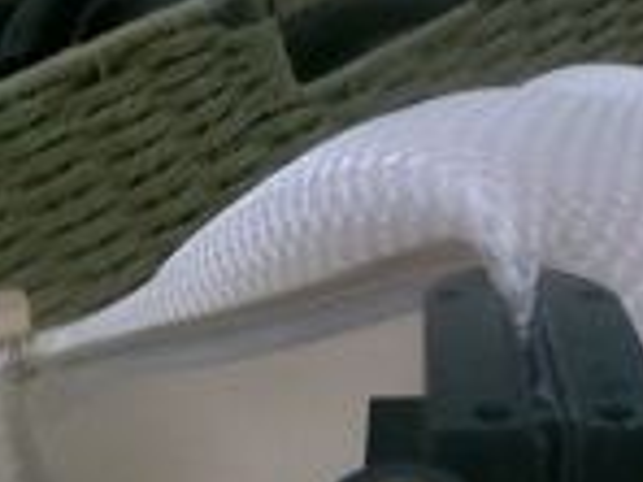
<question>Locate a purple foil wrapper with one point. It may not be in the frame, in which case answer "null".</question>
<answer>null</answer>
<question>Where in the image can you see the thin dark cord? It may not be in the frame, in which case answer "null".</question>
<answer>null</answer>
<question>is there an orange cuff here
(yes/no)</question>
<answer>no</answer>
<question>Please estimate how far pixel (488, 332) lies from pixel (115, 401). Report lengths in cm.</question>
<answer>8.0cm</answer>
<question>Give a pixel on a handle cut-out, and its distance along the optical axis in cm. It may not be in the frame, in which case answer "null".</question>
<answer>(380, 10), 36.6cm</answer>
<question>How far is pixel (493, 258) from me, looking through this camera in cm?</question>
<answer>11.5cm</answer>
